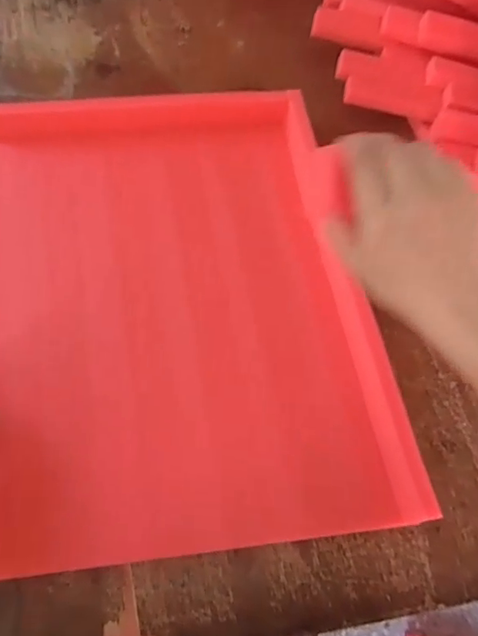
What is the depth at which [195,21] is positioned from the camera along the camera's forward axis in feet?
2.806

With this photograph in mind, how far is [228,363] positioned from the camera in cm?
53.8

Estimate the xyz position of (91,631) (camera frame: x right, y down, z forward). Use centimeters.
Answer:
(-13.9, 29.3, 41.9)

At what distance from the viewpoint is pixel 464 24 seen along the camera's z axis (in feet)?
2.471

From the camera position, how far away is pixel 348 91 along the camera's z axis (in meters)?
0.753

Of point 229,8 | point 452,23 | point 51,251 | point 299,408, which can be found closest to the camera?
point 299,408

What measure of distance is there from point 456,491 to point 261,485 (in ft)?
0.695

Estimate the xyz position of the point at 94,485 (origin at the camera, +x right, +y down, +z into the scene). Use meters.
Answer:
(-0.152, 0.174, 0.471)

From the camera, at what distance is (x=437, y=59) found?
0.768m

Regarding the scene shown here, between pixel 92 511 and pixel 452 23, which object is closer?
pixel 92 511

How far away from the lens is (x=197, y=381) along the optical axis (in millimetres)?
527

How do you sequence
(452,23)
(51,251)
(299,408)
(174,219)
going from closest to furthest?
(299,408), (51,251), (174,219), (452,23)

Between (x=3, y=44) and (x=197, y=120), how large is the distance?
356mm

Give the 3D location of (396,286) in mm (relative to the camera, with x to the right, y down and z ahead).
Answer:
(95, -18, 321)

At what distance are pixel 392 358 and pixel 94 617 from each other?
0.428 metres

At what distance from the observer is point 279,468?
496mm

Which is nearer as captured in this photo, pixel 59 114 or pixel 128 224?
pixel 128 224

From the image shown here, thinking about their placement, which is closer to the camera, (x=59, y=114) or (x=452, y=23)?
(x=59, y=114)

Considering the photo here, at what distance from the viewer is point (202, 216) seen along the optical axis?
64.1 centimetres

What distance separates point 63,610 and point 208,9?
93.2cm

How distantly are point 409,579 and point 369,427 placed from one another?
151 mm

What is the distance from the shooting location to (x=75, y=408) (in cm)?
49.0

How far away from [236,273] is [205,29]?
0.500 metres
